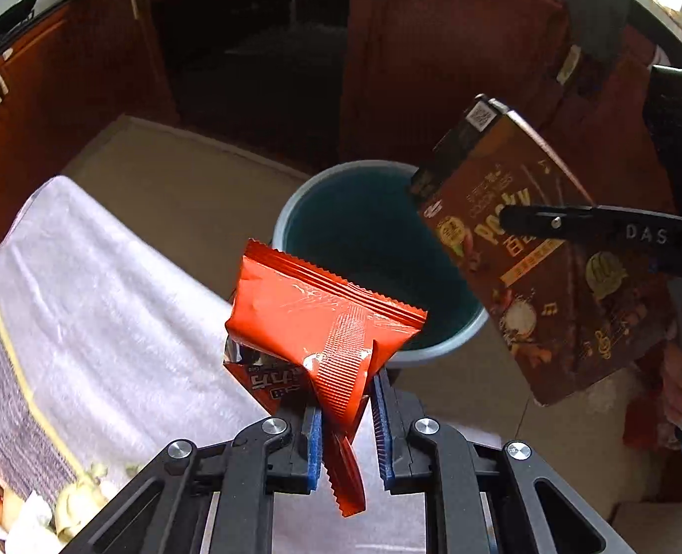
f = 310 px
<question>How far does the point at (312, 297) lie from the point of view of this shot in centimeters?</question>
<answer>11.3 cm</answer>
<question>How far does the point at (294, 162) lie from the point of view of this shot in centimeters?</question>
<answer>79.3 cm</answer>
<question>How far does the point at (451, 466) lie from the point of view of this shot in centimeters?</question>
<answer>5.8 cm</answer>
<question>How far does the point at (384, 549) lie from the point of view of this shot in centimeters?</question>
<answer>13.5 cm</answer>
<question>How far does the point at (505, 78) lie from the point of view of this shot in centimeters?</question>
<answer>33.9 cm</answer>
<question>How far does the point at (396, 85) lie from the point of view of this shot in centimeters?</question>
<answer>45.3 cm</answer>
